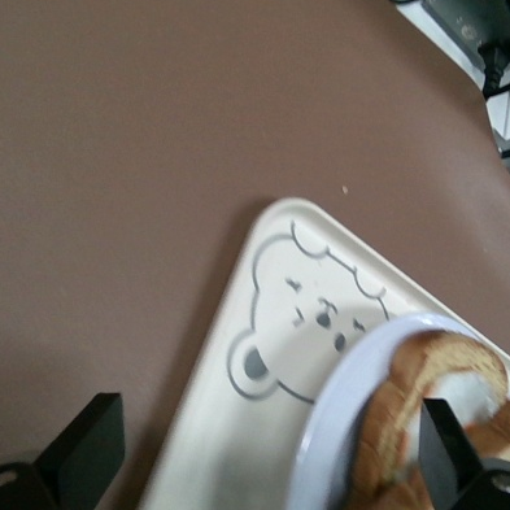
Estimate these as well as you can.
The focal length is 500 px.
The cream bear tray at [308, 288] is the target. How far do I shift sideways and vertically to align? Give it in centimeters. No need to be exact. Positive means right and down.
+1, -2
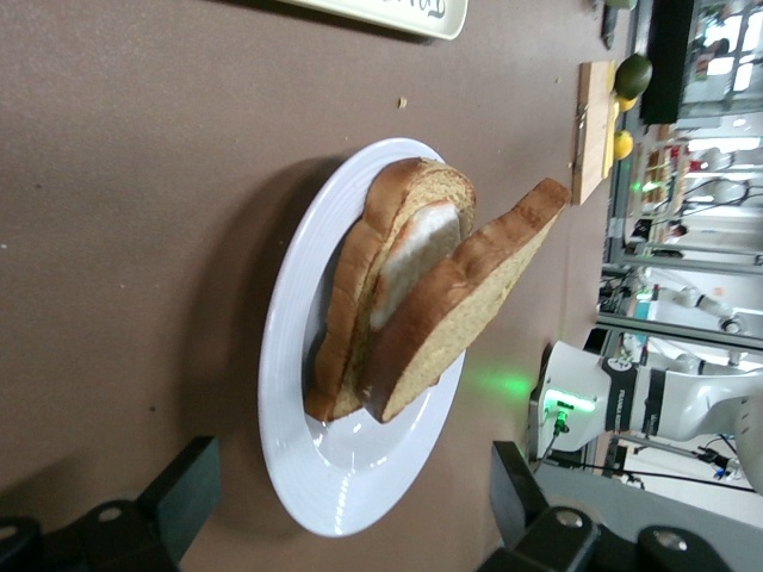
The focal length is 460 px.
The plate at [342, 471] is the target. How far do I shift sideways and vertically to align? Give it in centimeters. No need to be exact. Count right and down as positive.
-1, +4
